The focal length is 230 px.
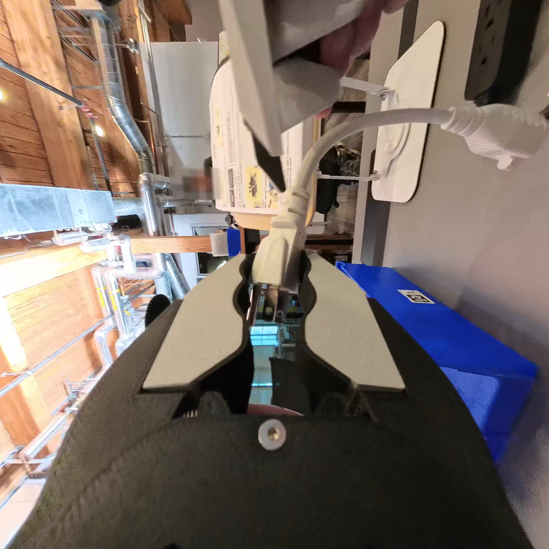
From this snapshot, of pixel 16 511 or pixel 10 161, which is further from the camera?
pixel 10 161

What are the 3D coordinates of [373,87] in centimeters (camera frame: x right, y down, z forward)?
(16.8, -31.9, 39.2)

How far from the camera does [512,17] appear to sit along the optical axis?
0.190 m

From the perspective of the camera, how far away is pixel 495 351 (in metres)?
0.207

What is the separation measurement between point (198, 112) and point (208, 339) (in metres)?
5.120

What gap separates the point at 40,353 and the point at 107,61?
10.691 feet

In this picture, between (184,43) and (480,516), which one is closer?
(480,516)

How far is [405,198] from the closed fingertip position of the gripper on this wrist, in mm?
340

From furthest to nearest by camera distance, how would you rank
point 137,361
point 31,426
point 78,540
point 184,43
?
1. point 184,43
2. point 31,426
3. point 137,361
4. point 78,540

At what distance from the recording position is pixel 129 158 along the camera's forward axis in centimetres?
367.5

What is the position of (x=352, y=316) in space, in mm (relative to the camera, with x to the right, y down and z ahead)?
(28, 15, 83)

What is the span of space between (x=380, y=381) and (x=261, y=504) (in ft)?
0.132

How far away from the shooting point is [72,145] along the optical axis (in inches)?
99.36

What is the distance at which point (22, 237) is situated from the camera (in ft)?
7.336

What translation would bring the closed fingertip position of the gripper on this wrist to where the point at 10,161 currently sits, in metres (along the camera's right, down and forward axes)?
(-2.541, -1.071, 2.071)

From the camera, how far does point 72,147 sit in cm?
253.0

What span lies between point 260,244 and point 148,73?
526.2 cm

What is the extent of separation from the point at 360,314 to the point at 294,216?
2.33 inches

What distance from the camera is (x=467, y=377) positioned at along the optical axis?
7.87 inches

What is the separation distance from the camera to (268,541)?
3.7 cm

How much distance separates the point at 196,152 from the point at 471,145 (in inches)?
193.46

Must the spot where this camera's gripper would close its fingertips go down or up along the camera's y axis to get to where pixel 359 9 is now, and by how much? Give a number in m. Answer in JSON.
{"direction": "up", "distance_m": 0.097}

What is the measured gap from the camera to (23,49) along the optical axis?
2259 mm

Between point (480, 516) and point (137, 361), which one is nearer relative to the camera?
point (480, 516)

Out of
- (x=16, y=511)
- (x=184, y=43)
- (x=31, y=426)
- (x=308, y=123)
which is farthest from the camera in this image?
(x=184, y=43)

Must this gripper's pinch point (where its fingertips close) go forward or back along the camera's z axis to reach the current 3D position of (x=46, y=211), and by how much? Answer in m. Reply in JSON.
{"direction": "forward", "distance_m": 1.545}

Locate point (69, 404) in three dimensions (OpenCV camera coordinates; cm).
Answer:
(-243.7, 154.6, 274.0)
